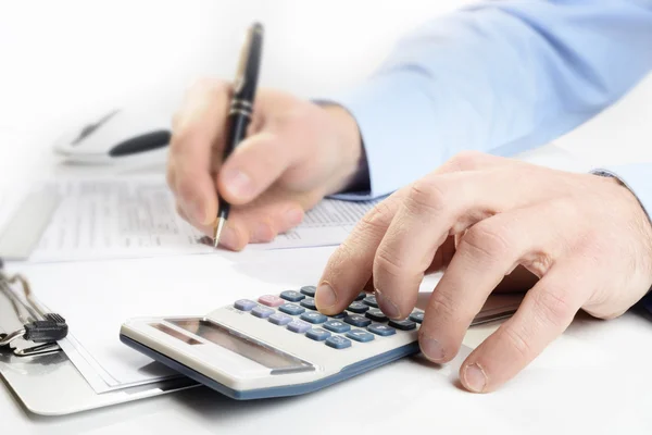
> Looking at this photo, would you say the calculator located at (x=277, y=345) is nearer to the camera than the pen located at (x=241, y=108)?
yes
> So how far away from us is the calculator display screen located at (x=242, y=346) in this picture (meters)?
0.431
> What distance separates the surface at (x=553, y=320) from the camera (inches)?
17.9
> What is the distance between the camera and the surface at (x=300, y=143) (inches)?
26.8
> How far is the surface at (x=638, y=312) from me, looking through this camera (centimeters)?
52.7
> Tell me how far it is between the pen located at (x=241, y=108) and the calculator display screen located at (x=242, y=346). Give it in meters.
0.271
